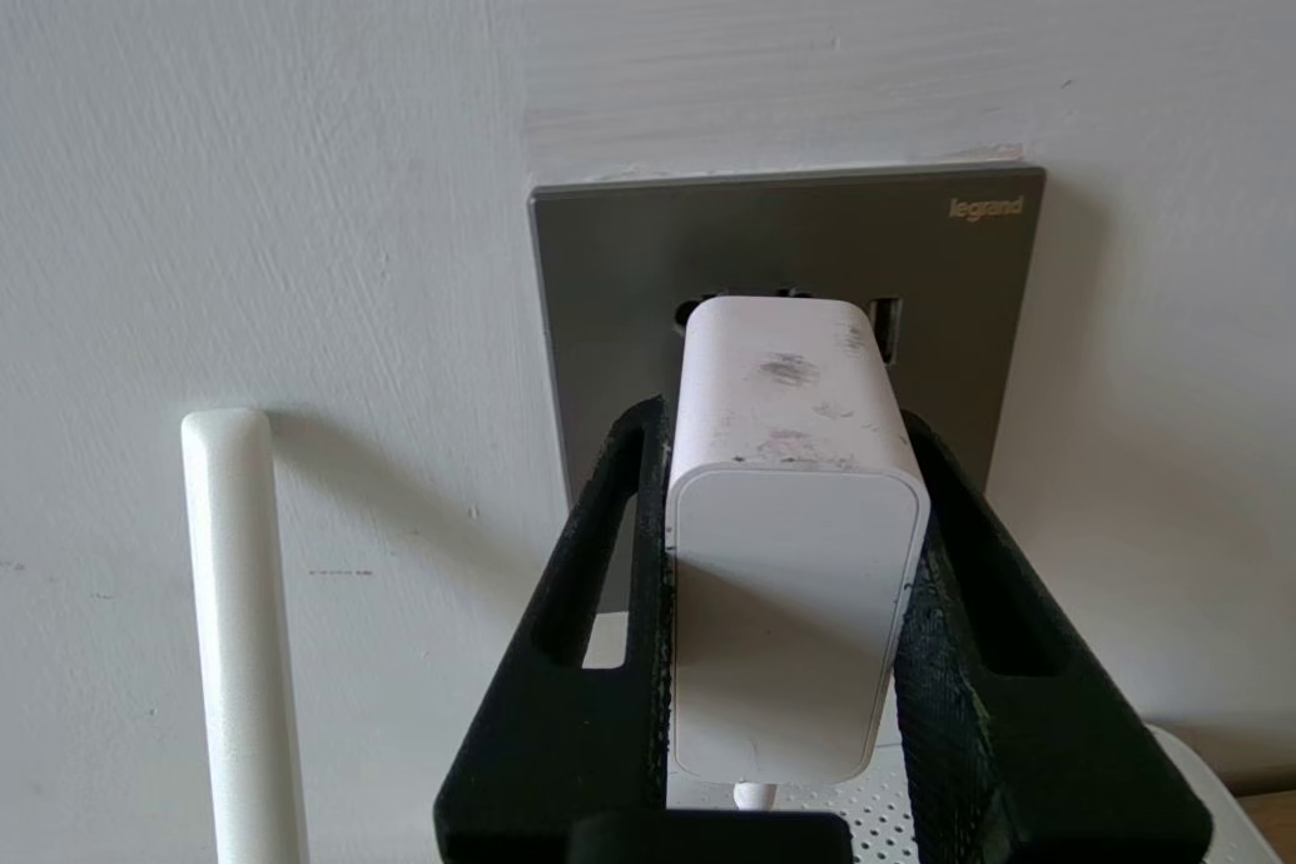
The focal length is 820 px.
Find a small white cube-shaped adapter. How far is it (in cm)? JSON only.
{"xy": [797, 496], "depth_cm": 9.2}
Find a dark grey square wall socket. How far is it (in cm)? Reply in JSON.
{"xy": [903, 242], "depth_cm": 14.0}
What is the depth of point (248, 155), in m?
0.13
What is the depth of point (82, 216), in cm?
13.1
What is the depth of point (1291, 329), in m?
0.17
